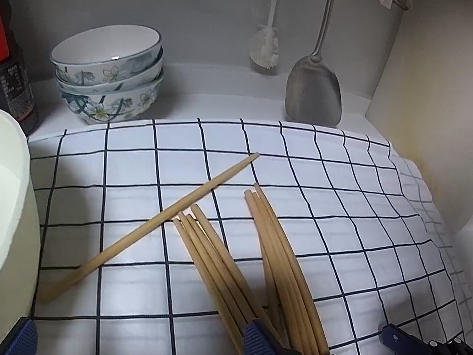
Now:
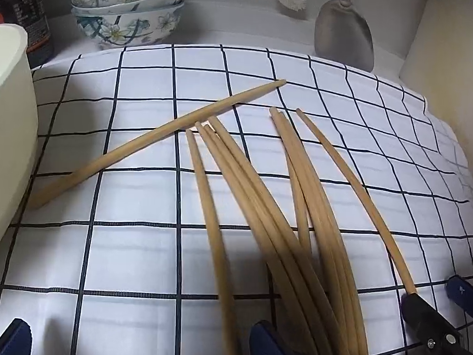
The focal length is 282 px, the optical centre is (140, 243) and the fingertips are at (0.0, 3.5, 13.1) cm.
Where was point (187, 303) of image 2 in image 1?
out of view
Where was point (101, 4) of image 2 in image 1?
[87, 83]
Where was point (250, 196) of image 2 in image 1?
[227, 282]
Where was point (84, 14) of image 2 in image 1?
[69, 91]
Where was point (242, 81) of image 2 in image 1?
[219, 159]
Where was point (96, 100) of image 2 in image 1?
[86, 187]
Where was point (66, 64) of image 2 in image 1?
[54, 142]
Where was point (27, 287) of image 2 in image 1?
out of view
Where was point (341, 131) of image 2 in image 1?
[308, 199]
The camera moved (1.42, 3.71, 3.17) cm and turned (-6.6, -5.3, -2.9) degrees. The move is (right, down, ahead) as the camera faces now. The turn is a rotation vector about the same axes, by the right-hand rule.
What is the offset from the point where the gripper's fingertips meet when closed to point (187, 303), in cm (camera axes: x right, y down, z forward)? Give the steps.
Same point in image 1: out of view, so can't triangulate
Depth by eye ~ 13.0 cm
Right of the camera = (x - centre x) * depth / focal length = (187 - 140) * 13.0 / 282 = 2.2 cm
Down from the camera = (y - centre y) * depth / focal length = (303 - 243) * 13.0 / 282 = 2.8 cm
Offset = (right, down, depth) - fingertips = (2.2, 2.8, 13.0) - (0.0, 3.5, 13.1) = (2.2, -0.7, -0.1) cm
Between the fingers? maybe
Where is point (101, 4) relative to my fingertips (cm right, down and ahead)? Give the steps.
Same point in image 1: (87, 83)
Lens distortion: too large to triangulate
Depth by eye ~ 18.4 cm
Right of the camera ~ -3.5 cm
Down from the camera ~ -21.5 cm
Offset = (right, down, depth) - fingertips = (-3.5, -21.5, 18.4) - (0.0, 3.5, 13.1) = (-3.5, -25.0, 5.3) cm
Between the fingers? no
